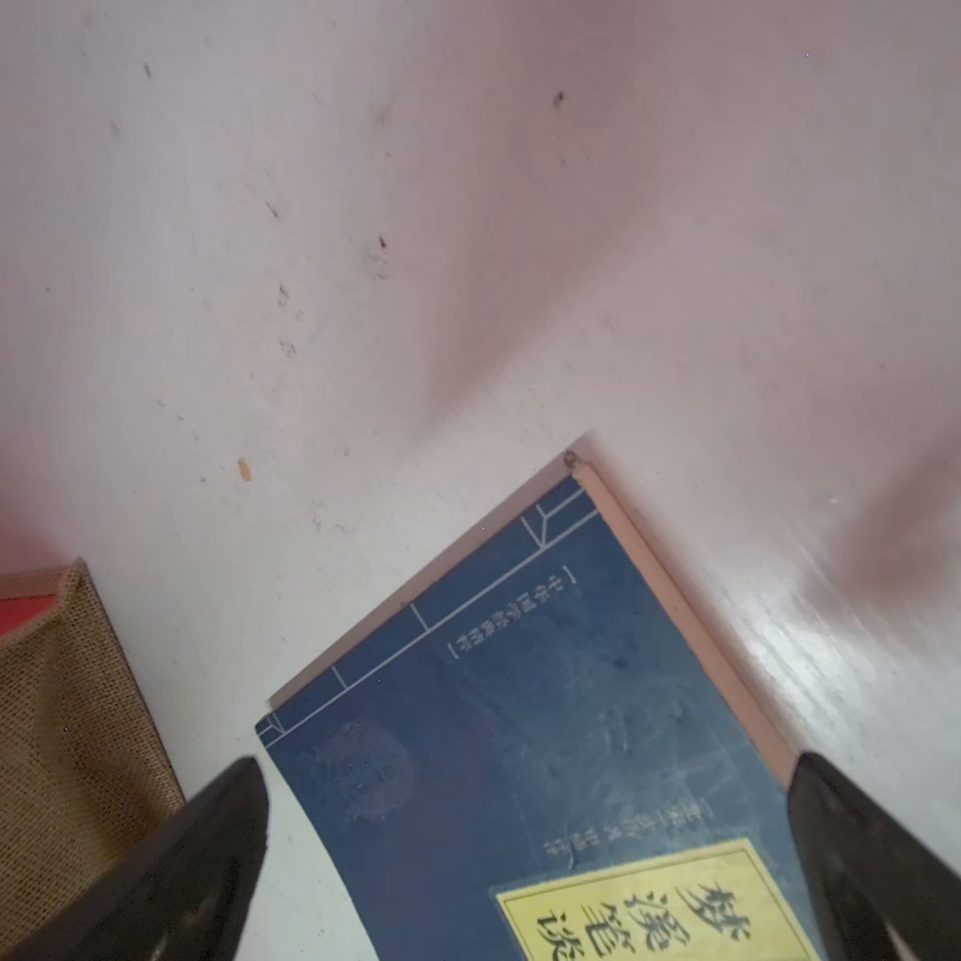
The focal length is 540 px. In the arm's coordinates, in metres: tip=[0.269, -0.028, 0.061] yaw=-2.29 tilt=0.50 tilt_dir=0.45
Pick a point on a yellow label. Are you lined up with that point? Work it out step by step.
Yellow label: pixel (699, 902)
Going straight down, the gripper lands at: (621, 642)
Error right in the picture ≈ 0.024 m
Error up in the picture ≈ -0.070 m
Picture right, in the arm's axes = (cos(yaw), sin(yaw)) = (cos(-2.29), sin(-2.29)) = (-0.659, -0.752)
Picture up, in the arm's axes = (-sin(yaw), cos(yaw)) = (0.752, -0.659)
Move = error right · picture right + error up · picture up = 0.024 · (-0.659, -0.752) + (-0.070) · (0.752, -0.659) = (-0.068, 0.028) m
Target = tip + move = (0.269, -0.028) + (-0.068, 0.028) = (0.201, 0.000) m
Distance to move = √((-0.068)² + 0.028²) = 0.074 m
Lined up (within 0.02 m)? 0.074 ≥ 0.02, so no
